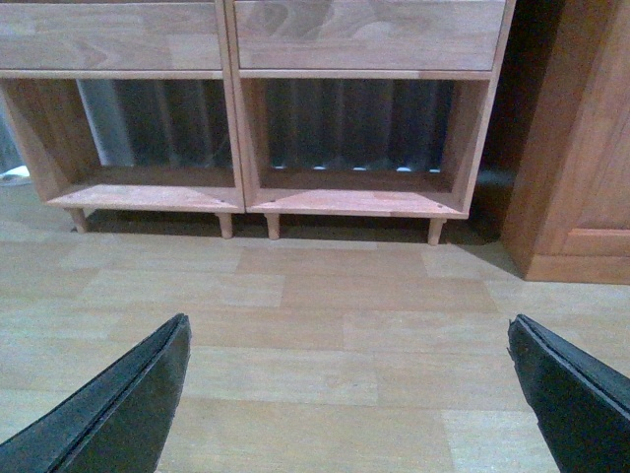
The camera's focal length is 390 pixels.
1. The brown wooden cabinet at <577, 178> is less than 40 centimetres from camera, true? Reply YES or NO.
NO.
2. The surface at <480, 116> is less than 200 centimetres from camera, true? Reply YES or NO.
YES.
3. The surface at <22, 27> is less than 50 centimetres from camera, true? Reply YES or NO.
NO.
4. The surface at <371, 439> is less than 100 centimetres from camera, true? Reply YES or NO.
YES.
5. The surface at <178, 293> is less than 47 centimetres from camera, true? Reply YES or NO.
NO.
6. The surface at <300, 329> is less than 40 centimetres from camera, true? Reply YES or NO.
NO.
